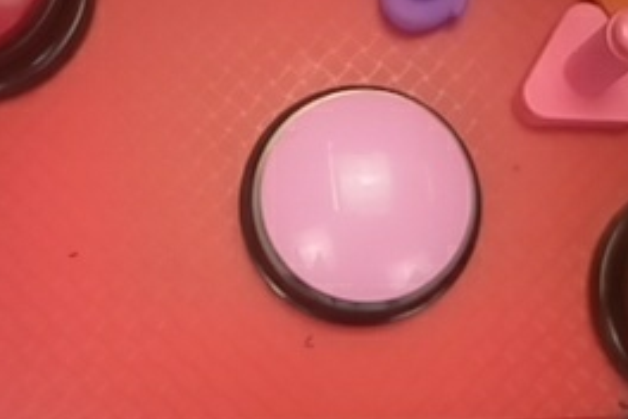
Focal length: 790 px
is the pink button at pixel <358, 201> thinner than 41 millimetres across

No.

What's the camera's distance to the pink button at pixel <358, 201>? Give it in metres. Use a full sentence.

The estimated depth of the pink button at pixel <358, 201> from the camera is 0.264 metres.

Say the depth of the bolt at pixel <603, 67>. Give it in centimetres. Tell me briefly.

The depth of the bolt at pixel <603, 67> is 26.2 centimetres.

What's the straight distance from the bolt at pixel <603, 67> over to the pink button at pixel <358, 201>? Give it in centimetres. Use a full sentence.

The 3D distance between the bolt at pixel <603, 67> and the pink button at pixel <358, 201> comes to 9.4 centimetres.

